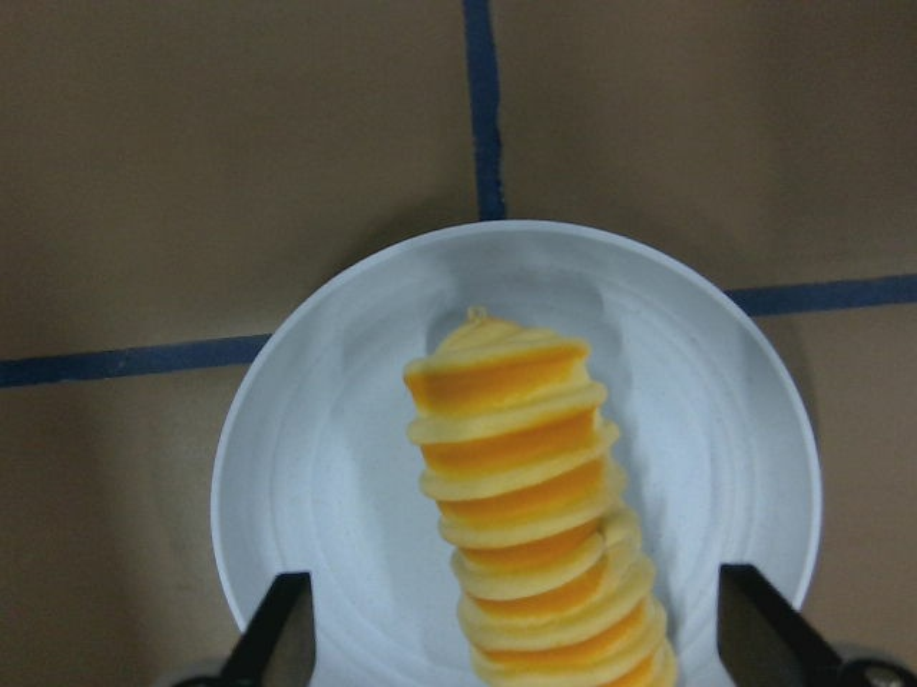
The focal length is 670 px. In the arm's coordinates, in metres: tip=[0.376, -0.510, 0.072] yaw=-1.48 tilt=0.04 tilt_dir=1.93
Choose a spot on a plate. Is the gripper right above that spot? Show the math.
Plate: pixel (317, 471)
Going straight down, the gripper lands at: (506, 526)
Offset right in the image: about -0.067 m
Offset up in the image: about 0.003 m
Image right, in the arm's axes = (cos(yaw), sin(yaw)) = (cos(-1.48), sin(-1.48)) = (0.091, -0.996)
Image up, in the arm's axes = (-sin(yaw), cos(yaw)) = (0.996, 0.091)
Move = offset right * image right + offset up * image up = -0.067 * (0.091, -0.996) + 0.003 * (0.996, 0.091) = (-0.003, 0.067) m
New position = tip + move = (0.376, -0.510) + (-0.003, 0.067) = (0.373, -0.443) m
Length of the move = sqrt((-0.003)^2 + 0.067^2) = 0.067 m
Lined up (within 0.02 m)? 0.067 >= 0.02, so no
